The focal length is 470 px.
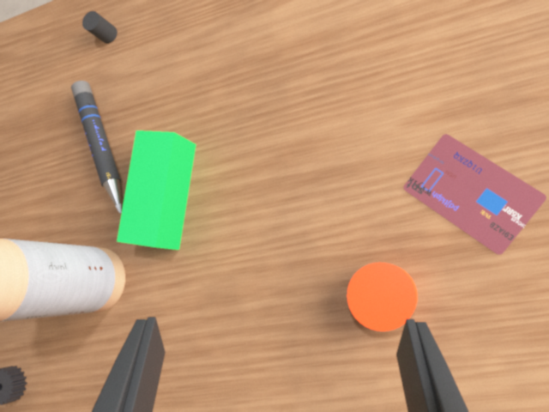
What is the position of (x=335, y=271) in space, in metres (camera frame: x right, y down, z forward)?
(0.049, 0.053, 0.378)

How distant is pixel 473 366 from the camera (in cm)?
33.7

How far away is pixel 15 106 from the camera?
20.29 inches

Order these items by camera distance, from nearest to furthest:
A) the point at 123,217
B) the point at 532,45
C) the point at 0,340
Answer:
the point at 532,45
the point at 123,217
the point at 0,340

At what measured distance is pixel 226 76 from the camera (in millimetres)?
436

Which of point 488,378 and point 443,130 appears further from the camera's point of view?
point 443,130

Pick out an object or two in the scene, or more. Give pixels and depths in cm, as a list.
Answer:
- cap [382,296]: 33.8 cm
- gear [11,384]: 44.5 cm
- card [474,193]: 35.3 cm
- marker [98,141]: 45.2 cm
- bottle [57,279]: 36.0 cm
- block [157,190]: 39.7 cm

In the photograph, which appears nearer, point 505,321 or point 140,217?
point 505,321

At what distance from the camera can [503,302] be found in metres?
0.337

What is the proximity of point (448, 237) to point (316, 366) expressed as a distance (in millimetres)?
142

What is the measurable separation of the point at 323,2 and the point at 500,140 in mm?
191

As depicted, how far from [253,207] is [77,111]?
0.223 m

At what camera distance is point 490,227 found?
13.62 inches

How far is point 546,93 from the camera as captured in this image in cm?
34.7

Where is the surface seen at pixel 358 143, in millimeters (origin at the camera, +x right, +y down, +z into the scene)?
(69, -51, 387)

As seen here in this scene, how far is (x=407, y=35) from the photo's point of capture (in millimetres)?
387

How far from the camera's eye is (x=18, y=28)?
1.742ft

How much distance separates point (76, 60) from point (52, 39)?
4.5 cm
